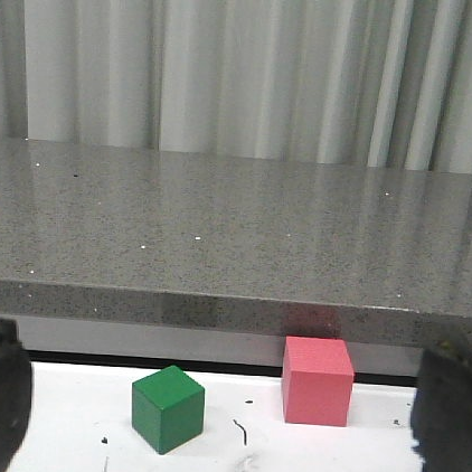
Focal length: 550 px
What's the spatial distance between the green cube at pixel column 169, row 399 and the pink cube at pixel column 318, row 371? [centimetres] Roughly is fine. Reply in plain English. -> The straight-line distance between the green cube at pixel column 169, row 399 and the pink cube at pixel column 318, row 371 is 14 centimetres.
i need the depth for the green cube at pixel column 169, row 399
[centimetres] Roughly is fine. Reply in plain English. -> The camera sees the green cube at pixel column 169, row 399 at a depth of 47 centimetres.
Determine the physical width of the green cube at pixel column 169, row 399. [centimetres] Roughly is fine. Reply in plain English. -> A gripper closing on the green cube at pixel column 169, row 399 needs an opening of about 8 centimetres.
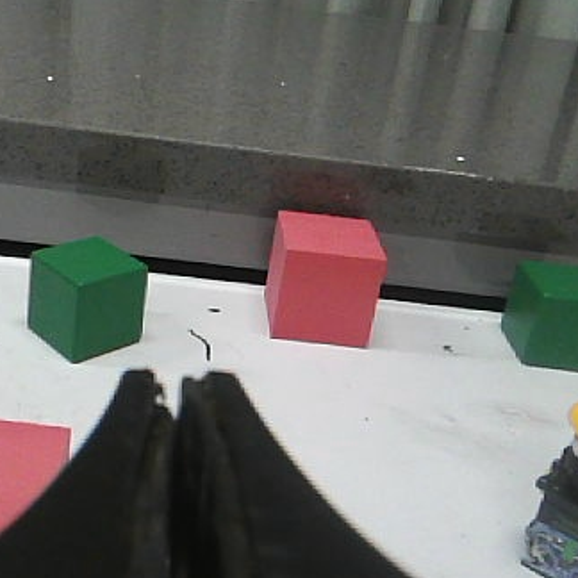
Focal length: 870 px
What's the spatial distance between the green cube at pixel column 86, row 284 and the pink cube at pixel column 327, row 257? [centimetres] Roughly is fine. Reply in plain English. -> The straight-line distance between the green cube at pixel column 86, row 284 and the pink cube at pixel column 327, row 257 is 14 centimetres.
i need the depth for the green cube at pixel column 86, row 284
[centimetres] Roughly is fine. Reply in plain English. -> The camera sees the green cube at pixel column 86, row 284 at a depth of 46 centimetres.
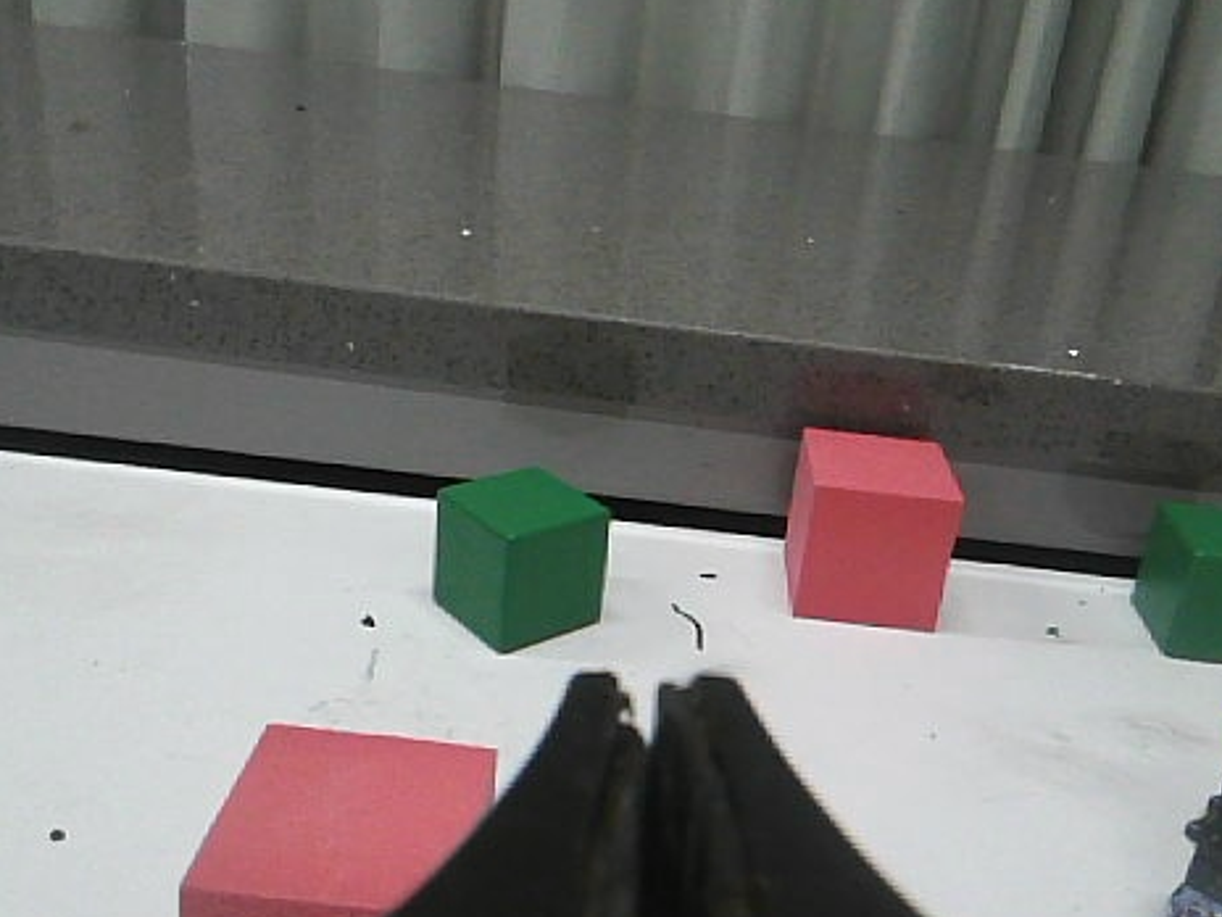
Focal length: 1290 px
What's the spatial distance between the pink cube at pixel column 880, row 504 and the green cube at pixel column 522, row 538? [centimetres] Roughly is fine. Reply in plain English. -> The straight-line distance between the pink cube at pixel column 880, row 504 and the green cube at pixel column 522, row 538 is 14 centimetres.
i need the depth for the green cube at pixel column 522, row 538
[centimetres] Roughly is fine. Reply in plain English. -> The camera sees the green cube at pixel column 522, row 538 at a depth of 46 centimetres.
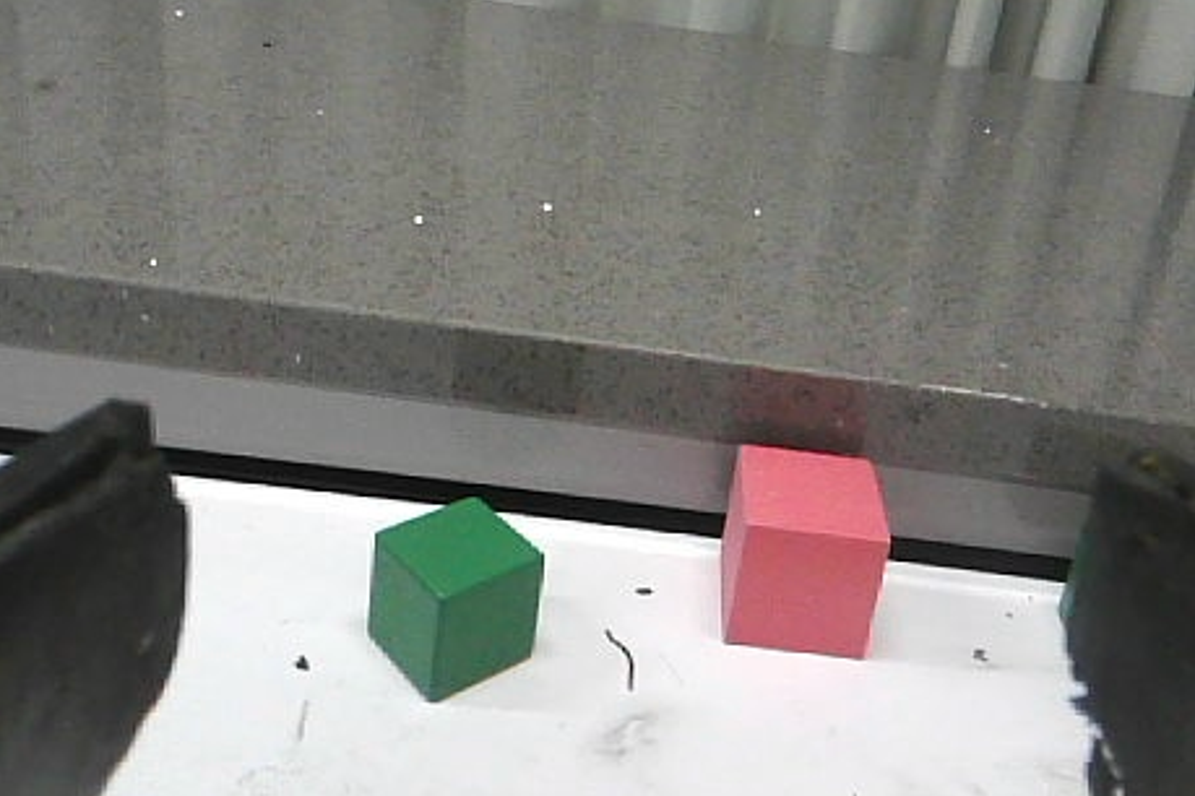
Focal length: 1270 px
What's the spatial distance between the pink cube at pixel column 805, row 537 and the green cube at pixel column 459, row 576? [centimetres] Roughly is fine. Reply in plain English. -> The straight-line distance between the pink cube at pixel column 805, row 537 and the green cube at pixel column 459, row 576 is 14 centimetres.
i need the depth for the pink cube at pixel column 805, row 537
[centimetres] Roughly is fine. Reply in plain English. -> The camera sees the pink cube at pixel column 805, row 537 at a depth of 51 centimetres.
